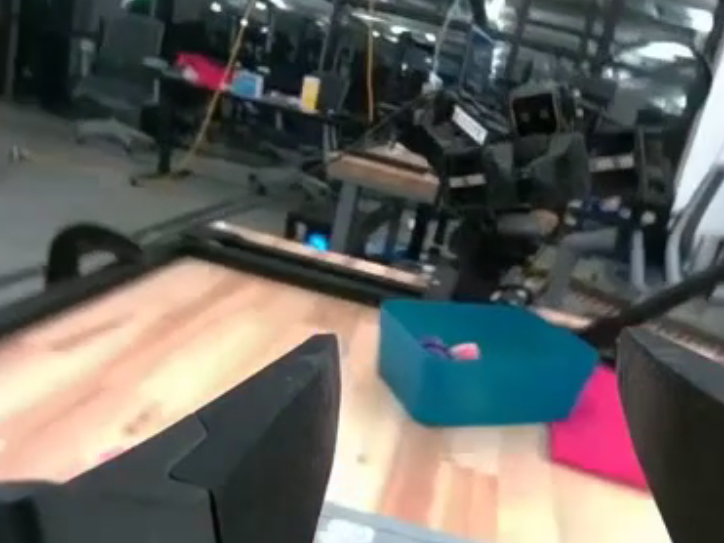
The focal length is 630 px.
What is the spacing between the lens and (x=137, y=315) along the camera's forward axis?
0.625 m

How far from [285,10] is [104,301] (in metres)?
4.240

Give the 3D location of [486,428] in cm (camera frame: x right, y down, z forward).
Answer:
(11.1, 13.7, 55.1)

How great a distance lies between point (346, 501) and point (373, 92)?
3.698 metres

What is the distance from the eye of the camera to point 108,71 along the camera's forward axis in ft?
15.823

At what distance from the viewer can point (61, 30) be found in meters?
4.831

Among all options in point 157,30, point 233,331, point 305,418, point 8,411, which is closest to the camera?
point 305,418

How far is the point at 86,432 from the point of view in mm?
439

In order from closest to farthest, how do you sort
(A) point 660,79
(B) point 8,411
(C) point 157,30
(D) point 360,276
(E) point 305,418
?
1. (E) point 305,418
2. (B) point 8,411
3. (D) point 360,276
4. (A) point 660,79
5. (C) point 157,30

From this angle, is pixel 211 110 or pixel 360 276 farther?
pixel 211 110

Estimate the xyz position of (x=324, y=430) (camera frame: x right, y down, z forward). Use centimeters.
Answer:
(-0.5, 2.3, 9.5)

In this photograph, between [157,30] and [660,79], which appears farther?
[157,30]

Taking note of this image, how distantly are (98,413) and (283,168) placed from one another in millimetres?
4082

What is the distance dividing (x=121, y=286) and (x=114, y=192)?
3.788 m

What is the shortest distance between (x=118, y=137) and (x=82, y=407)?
4.929 m

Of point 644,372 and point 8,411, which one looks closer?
point 644,372

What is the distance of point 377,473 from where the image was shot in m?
0.457

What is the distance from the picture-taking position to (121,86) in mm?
4826

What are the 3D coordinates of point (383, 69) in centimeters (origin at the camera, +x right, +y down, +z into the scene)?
(14.2, -127.2, 393.5)

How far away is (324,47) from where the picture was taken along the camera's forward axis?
4.436 metres

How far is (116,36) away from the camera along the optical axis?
15.550 feet

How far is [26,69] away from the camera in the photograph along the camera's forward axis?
4.987 metres
